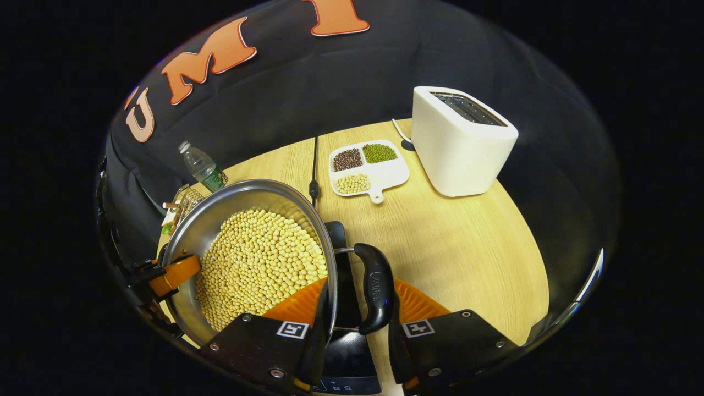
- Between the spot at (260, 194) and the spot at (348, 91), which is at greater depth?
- The spot at (348, 91)
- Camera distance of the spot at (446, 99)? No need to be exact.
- 25 cm
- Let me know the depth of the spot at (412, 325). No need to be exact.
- 6 cm
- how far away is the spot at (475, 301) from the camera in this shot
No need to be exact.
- 17 cm
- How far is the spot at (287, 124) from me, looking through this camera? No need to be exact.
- 51 cm
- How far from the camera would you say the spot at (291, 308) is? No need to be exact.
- 8 cm
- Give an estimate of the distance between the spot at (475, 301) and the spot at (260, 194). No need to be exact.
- 34 cm
